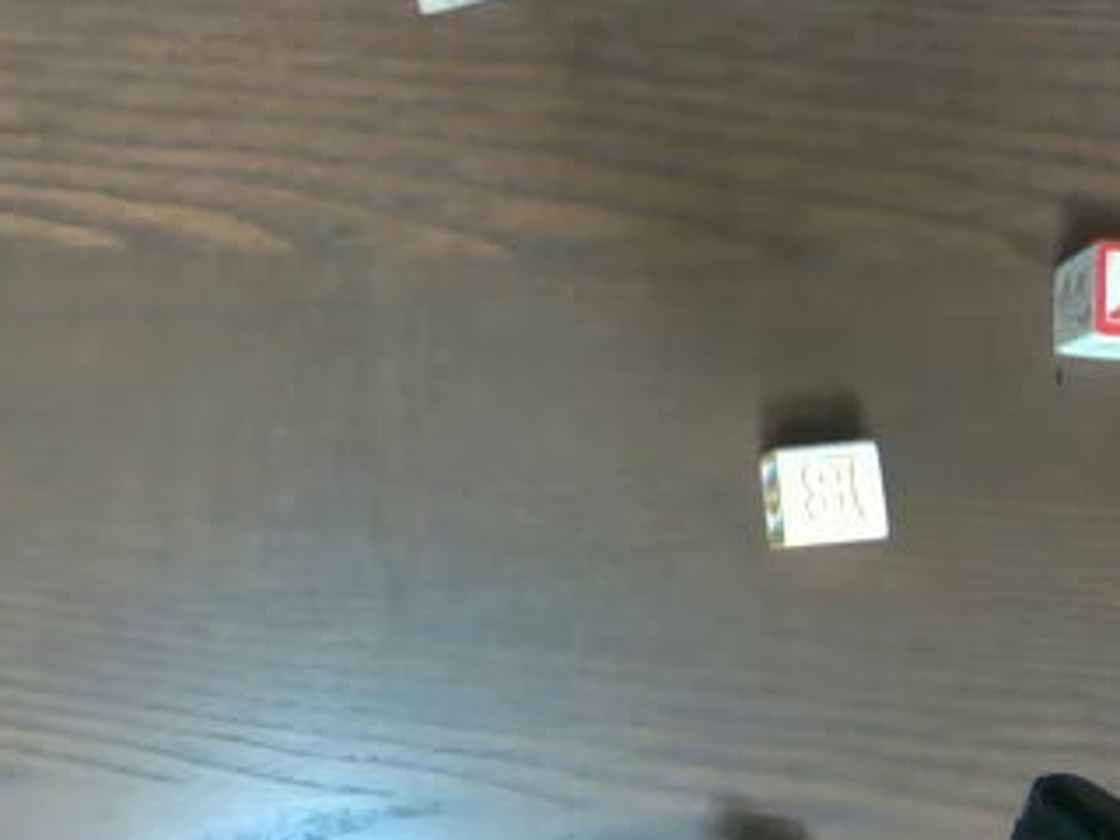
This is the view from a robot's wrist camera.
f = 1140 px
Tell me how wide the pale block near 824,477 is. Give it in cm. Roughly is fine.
4

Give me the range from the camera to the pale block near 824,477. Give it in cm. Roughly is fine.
34

